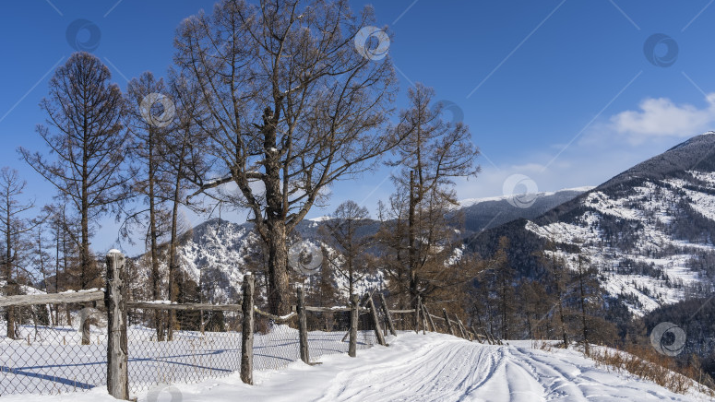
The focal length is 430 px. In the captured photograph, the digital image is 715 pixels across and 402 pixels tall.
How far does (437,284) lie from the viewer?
2192 centimetres

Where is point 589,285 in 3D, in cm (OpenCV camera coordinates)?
(1755, 637, 3213)

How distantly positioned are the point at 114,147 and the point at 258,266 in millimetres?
14565

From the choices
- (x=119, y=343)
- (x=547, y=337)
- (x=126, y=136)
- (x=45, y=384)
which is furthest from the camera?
(x=547, y=337)

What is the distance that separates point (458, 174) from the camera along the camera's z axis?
2131 centimetres

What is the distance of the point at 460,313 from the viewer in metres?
28.1

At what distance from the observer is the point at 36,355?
31.4 feet

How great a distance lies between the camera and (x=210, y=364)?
741 centimetres

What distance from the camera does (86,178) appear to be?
14.6 meters

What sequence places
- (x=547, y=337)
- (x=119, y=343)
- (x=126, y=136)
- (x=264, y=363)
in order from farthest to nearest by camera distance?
1. (x=547, y=337)
2. (x=126, y=136)
3. (x=264, y=363)
4. (x=119, y=343)

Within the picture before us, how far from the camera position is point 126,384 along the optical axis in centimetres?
467

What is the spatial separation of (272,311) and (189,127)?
625 centimetres

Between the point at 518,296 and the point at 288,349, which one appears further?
the point at 518,296

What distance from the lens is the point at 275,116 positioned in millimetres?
13590

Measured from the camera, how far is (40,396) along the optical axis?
403 cm

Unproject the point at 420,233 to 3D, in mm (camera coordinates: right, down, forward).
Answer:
(3249, 1695, 22027)

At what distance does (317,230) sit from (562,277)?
18729 millimetres

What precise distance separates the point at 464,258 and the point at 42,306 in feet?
66.0

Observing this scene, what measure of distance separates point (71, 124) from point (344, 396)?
13.7m

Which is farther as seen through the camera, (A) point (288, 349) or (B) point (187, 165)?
(B) point (187, 165)

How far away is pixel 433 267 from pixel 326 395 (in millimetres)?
16433

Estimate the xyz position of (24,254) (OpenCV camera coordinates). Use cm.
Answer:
(-1563, 249, 2002)
